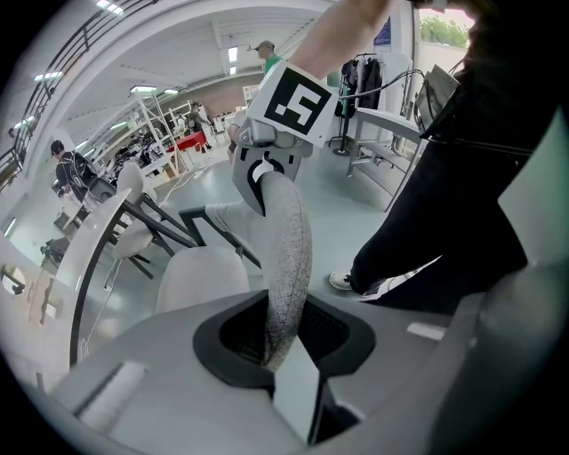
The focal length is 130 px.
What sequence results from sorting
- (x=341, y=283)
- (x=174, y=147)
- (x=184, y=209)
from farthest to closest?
(x=174, y=147) → (x=184, y=209) → (x=341, y=283)

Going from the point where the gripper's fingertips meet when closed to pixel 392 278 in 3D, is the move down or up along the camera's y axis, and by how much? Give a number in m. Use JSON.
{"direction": "down", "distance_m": 0.366}

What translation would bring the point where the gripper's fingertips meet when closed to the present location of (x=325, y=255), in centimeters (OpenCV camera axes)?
(35.4, 19.5, 90.2)

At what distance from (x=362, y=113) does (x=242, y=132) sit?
157.4 cm

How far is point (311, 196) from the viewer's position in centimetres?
145.2

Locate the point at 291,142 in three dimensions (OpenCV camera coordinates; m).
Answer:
(0.014, -0.105, 0.155)

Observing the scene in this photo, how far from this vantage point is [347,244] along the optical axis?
3.416 ft

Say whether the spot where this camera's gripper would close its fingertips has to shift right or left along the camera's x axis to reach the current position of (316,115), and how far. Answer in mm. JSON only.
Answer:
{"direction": "right", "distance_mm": 33}

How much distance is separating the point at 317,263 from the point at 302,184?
1.020 meters

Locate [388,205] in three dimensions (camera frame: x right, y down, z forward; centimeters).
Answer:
(110.5, -18.9, 113.2)

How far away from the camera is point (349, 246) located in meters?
1.026

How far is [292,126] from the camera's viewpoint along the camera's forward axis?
5.24 inches

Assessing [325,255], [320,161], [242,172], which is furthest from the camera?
[320,161]

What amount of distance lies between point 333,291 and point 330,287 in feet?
0.129

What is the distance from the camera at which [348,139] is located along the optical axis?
232.2 cm

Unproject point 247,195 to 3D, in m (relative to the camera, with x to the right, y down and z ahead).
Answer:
(-0.047, -0.041, 0.189)

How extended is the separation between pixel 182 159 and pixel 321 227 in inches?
132.51

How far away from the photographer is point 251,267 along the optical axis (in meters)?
1.033

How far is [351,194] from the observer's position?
140.7cm

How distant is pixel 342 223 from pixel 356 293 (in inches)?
24.64

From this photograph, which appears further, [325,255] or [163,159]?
[163,159]

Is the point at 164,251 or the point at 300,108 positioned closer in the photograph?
the point at 300,108

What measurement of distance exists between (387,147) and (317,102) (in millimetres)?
2091

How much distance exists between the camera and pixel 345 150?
2.111 meters

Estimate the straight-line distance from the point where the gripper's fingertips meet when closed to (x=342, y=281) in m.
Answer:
0.873

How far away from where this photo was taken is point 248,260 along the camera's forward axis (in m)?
1.080

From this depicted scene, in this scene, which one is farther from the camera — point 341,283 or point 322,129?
point 341,283
